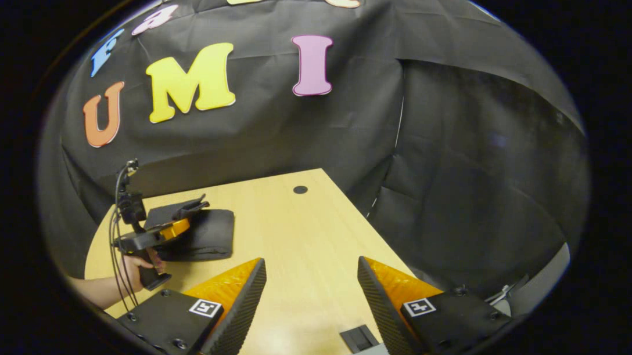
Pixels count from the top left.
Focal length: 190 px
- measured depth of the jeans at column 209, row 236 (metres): 0.422
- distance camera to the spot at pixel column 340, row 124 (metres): 0.778
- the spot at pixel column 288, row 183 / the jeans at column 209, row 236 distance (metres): 0.385
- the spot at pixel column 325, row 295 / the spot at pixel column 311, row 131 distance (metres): 0.663
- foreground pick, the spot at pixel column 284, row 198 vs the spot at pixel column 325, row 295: spot at pixel column 325, row 295
